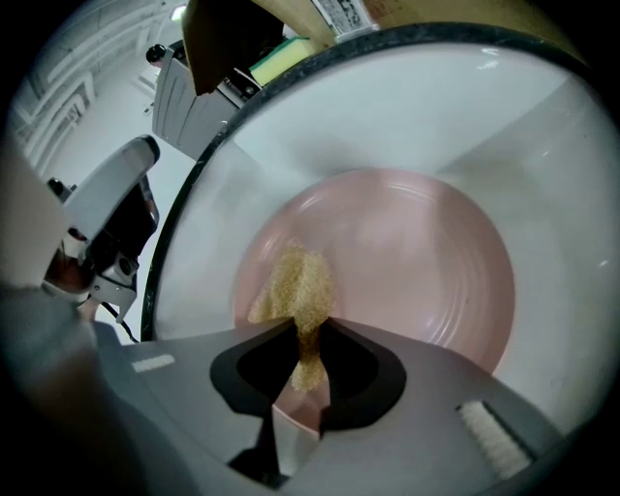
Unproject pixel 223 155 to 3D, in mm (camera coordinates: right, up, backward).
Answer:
(-136, 140, -185)

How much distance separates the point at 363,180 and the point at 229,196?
0.19 m

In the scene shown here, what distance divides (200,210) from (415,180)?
27.3 cm

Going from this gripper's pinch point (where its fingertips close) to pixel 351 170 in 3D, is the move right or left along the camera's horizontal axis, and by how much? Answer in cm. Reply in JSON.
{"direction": "right", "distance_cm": 5.8}

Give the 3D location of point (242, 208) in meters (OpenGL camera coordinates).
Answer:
(-0.104, 0.056, -0.206)

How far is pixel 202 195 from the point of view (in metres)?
0.17

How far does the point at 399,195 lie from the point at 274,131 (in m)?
0.17

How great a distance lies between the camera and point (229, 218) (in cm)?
19.7

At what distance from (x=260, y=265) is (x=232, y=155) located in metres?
0.18

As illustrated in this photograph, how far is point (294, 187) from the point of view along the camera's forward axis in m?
0.22

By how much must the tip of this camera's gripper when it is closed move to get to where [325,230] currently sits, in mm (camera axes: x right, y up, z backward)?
(25, 73, -75)

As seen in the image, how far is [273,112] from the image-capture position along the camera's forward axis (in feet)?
0.43

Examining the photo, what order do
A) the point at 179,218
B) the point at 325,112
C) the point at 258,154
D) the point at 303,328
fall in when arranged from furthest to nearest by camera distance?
the point at 258,154, the point at 179,218, the point at 325,112, the point at 303,328

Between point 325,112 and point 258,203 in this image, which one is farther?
point 258,203

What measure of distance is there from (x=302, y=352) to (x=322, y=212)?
15.3 centimetres

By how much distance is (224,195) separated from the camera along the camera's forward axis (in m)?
0.19

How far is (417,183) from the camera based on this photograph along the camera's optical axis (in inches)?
5.15

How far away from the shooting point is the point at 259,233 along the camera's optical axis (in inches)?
7.33

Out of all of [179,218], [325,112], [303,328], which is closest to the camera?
[303,328]

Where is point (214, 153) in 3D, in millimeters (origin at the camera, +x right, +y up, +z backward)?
(-148, 141, -177)

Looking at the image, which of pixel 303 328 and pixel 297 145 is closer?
pixel 303 328

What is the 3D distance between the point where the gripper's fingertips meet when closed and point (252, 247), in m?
0.12

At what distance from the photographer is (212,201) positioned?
0.18 m

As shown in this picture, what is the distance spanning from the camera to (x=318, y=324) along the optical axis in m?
0.10

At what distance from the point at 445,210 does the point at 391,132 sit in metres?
0.09
